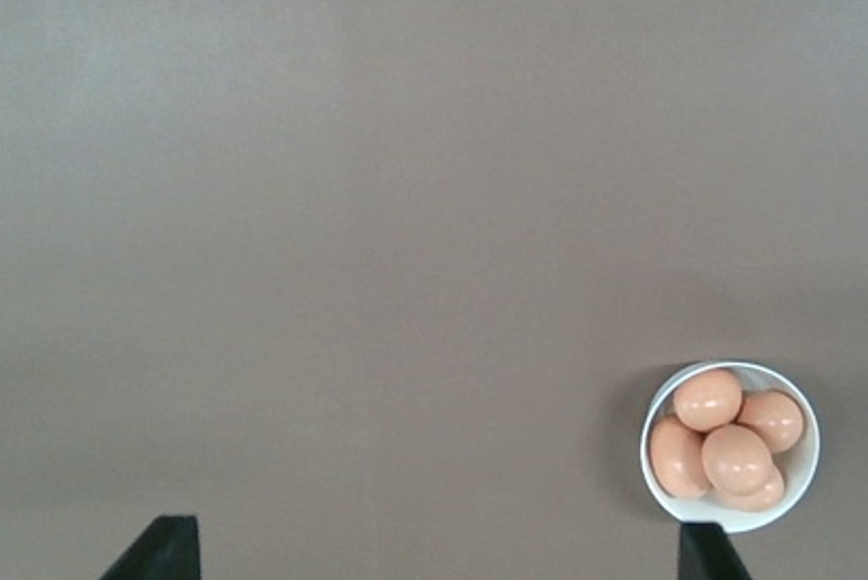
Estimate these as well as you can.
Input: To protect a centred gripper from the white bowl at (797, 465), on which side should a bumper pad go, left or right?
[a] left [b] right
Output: b
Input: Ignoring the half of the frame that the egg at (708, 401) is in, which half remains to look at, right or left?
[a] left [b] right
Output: a
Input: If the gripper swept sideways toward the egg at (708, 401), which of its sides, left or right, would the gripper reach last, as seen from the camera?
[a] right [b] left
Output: a
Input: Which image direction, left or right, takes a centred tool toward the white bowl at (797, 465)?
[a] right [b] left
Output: a
